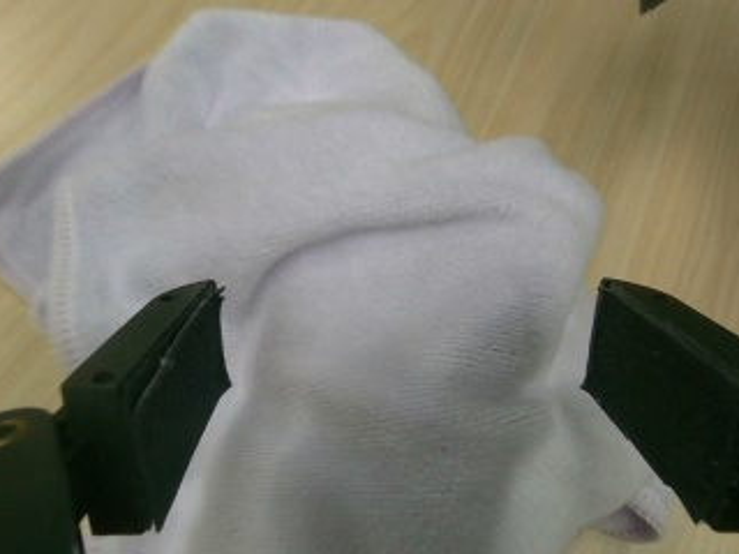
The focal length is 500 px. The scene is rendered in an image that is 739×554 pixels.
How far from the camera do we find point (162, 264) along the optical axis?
160mm

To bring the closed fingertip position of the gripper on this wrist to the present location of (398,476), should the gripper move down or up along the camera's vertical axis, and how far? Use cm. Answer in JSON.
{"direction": "down", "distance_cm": 4.1}

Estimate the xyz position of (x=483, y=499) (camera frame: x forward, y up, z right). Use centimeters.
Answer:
(12.4, -5.5, 2.8)

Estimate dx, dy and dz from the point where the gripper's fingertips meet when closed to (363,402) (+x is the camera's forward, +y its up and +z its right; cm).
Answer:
(1.4, -2.4, -0.9)

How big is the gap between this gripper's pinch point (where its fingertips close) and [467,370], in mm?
26

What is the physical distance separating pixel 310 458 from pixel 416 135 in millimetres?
112

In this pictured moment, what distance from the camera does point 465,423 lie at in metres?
0.12

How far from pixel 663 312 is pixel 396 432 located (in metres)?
0.07

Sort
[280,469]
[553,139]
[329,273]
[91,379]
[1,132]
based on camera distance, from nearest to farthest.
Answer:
[91,379], [280,469], [329,273], [1,132], [553,139]

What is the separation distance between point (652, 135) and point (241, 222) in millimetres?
199

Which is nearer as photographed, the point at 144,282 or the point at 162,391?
the point at 162,391

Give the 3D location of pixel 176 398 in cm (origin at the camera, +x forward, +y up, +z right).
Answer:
(7.6, -1.9, -3.0)

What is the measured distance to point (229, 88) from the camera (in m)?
0.20

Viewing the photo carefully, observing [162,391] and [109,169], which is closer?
[162,391]

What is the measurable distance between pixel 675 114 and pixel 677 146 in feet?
0.06

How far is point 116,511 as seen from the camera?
66 mm

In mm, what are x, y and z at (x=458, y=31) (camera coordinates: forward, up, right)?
(249, 122, 44)

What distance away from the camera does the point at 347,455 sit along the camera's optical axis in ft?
0.41

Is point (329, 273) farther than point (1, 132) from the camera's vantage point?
No

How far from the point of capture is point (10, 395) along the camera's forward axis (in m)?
0.16

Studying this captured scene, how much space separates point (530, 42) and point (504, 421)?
0.20 meters

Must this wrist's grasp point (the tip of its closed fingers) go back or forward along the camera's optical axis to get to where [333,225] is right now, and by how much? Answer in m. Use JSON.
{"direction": "forward", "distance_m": 0.047}

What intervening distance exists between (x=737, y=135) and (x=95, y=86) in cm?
29.8

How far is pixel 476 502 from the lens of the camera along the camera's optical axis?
4.84 inches

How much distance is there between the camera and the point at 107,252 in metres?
0.16

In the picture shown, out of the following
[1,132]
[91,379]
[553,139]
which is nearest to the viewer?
[91,379]

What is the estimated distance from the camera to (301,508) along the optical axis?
0.398ft
